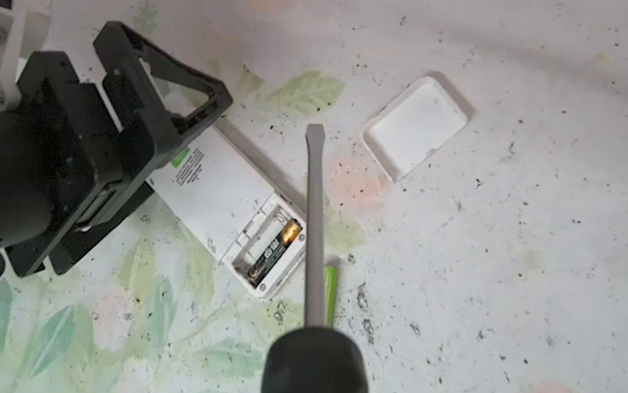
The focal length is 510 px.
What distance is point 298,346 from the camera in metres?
0.094

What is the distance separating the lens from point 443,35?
1.004 ft

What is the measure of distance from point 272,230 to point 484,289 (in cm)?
12.4

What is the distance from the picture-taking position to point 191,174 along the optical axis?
1.072 ft

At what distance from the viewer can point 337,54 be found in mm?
325

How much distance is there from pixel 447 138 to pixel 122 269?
0.230 meters

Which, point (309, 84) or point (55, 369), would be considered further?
point (55, 369)

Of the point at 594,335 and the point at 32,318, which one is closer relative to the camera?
the point at 594,335

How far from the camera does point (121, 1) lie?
0.382 meters

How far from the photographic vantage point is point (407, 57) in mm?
311

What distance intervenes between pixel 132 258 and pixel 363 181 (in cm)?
16.6

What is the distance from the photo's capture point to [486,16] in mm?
300

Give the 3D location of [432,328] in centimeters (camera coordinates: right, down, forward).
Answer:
(6.6, 6.7, 28.8)

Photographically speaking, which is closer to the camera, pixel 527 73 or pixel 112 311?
pixel 527 73

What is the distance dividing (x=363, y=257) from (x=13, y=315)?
25.9cm

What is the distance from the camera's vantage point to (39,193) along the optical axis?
0.714ft

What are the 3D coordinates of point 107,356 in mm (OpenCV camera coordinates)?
(-137, 98, 347)

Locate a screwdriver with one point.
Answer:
[314,223]
